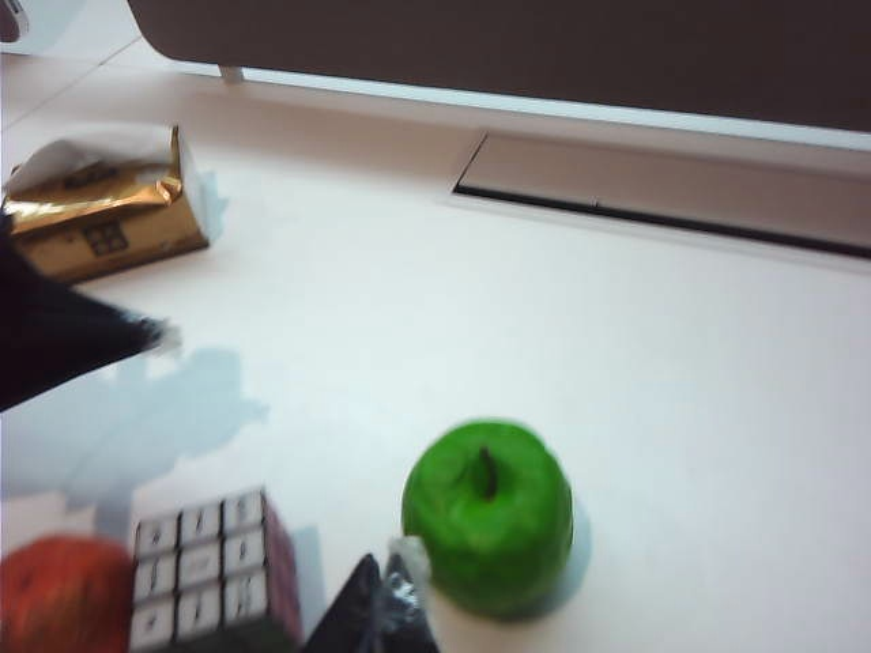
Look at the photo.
> Give me the signed offset of the apple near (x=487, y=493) from the camera along each of the axes x right, y up, z backward, in cm.
(1.9, -7.2, -26.5)
